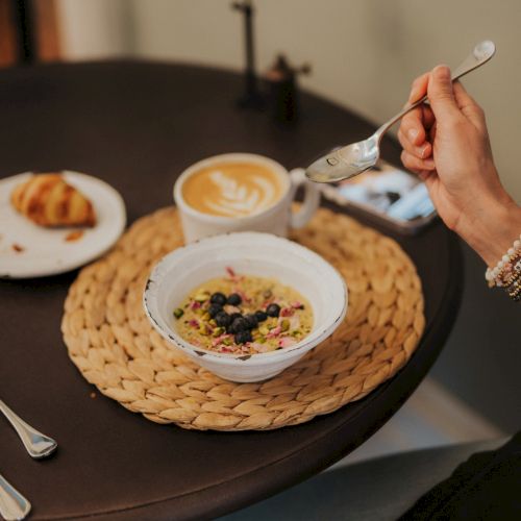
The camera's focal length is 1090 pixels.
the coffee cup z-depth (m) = 0.964
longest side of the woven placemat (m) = 0.290
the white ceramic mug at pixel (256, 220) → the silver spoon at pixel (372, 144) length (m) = 0.118
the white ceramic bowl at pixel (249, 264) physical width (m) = 0.161
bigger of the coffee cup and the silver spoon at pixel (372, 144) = silver spoon
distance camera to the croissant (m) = 0.994
